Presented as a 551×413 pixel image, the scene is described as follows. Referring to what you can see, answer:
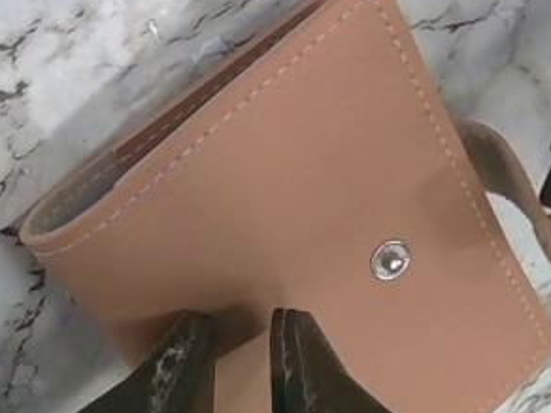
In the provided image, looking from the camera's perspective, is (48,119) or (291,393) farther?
(48,119)

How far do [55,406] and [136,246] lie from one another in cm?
4.0

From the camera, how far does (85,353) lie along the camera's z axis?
0.154 metres

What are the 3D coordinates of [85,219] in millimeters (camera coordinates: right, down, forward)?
(-30, 2, 129)

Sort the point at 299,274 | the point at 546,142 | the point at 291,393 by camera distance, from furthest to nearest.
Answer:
the point at 546,142
the point at 299,274
the point at 291,393

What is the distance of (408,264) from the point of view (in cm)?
16.4

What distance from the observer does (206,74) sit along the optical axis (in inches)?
5.88

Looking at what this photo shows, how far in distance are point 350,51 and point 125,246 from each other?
5.1 centimetres

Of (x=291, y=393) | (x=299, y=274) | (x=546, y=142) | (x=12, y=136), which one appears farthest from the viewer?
(x=546, y=142)

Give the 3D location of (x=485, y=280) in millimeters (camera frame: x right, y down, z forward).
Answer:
(45, 16, 173)

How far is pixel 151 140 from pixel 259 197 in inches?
0.87

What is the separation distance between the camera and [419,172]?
6.24 inches

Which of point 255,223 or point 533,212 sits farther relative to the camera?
point 533,212

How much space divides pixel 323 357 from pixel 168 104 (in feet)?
0.188

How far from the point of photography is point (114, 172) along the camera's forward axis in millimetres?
145

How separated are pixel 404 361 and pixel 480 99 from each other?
0.068 m

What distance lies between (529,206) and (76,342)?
0.314ft

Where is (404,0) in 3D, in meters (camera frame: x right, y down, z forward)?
(0.028, -0.044, 0.174)

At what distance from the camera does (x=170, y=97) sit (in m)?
0.148

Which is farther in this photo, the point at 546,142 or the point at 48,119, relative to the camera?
the point at 546,142

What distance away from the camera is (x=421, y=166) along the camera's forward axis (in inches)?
6.22

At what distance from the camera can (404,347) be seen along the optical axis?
0.171 meters

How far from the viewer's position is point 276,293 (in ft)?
0.500
